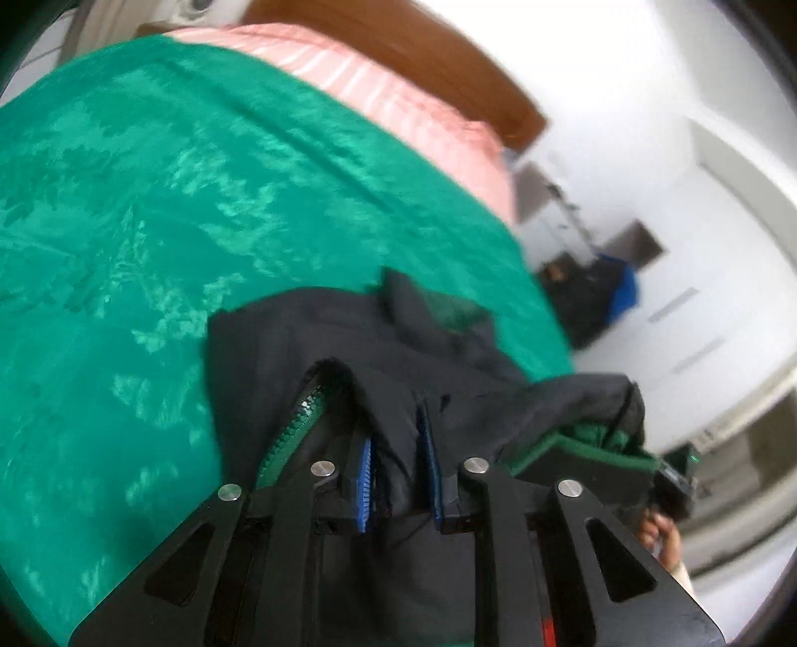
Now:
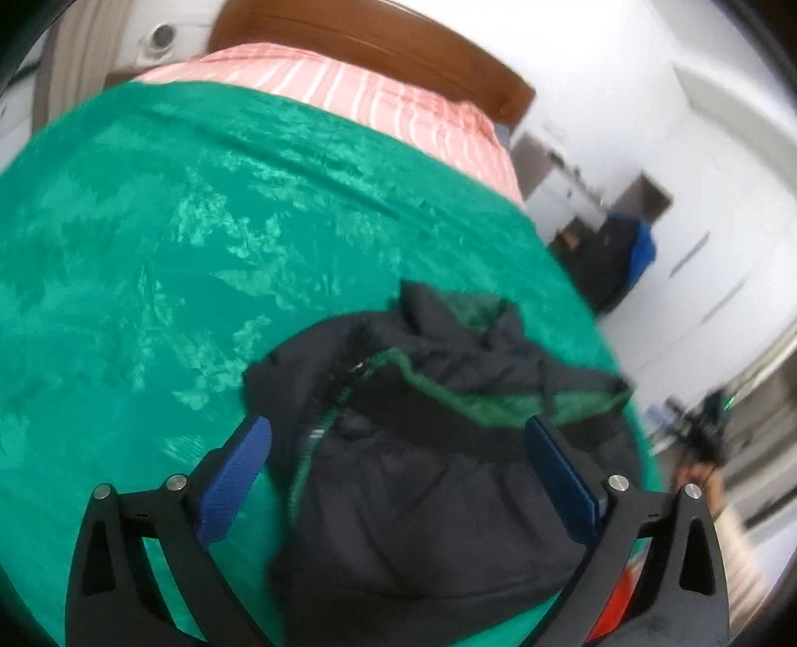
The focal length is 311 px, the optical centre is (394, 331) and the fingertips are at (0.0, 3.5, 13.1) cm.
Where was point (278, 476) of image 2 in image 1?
[222, 435]
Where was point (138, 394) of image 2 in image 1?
[97, 325]
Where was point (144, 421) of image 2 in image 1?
[95, 354]
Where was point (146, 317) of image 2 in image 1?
[122, 252]
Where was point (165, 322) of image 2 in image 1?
[139, 260]
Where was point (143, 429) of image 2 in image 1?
[93, 362]
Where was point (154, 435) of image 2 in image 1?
[102, 369]
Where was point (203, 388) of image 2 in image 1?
[163, 332]
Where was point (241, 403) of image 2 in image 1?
[198, 354]
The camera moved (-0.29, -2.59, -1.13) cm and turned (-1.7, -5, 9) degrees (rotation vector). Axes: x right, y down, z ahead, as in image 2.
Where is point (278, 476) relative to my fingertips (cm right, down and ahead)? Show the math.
In image 1: (222, 435)
Lens distortion: significant, but it mostly cancels in the depth
Without the rotation = (222, 435) rotated by (1.7, 5, -9) degrees = (274, 443)
Shift in y = 443 − 476 = -33 px
Pixels from centre = 443 − 331 = 112 px
Depth = (focal length × move down − pixels from centre × move ahead) ÷ shift = (311 × (-2.59) − 112 × (-1.13)) ÷ (-33) = (-805.49 − (-126.56)) ÷ (-33) = -678.93 ÷ (-33) = 20.6 cm
Right of the camera ≈ -8.8 cm
Down from the camera ≈ 11.0 cm
From the fingertips = (right, down, depth) − fingertips = (-8.8, 11.0, 20.6) − (0.0, 3.5, 13.1) = (-8.8, 7.5, 7.5) cm
If I closed now, would that point be between the fingertips? no
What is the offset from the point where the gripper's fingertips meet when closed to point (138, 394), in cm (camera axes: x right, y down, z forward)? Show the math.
In image 1: (97, 325)
Lens distortion: too large to triangulate
Estimated depth ≈ 18.3 cm
Right of the camera ≈ -20.6 cm
Down from the camera ≈ 5.1 cm
From the fingertips = (right, down, depth) − fingertips = (-20.6, 5.1, 18.3) − (0.0, 3.5, 13.1) = (-20.6, 1.6, 5.2) cm
If I closed now, would that point be between the fingertips? no
